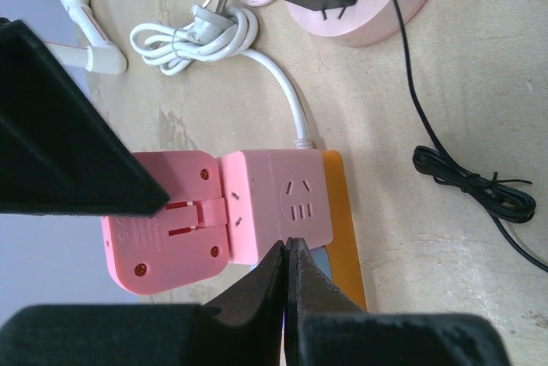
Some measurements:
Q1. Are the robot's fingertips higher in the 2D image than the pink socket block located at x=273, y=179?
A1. No.

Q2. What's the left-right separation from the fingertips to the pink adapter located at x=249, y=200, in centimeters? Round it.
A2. Just about 2 cm to the left.

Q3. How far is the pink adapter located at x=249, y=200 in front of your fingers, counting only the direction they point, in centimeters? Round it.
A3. Something like 3 cm.

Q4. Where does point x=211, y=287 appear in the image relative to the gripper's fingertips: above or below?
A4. In the image, point x=211, y=287 is below the gripper's fingertips.

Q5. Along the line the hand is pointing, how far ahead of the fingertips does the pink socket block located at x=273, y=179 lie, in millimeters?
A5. Still 43 mm.

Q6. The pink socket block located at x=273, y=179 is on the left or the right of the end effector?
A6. Left, as far as I can tell.

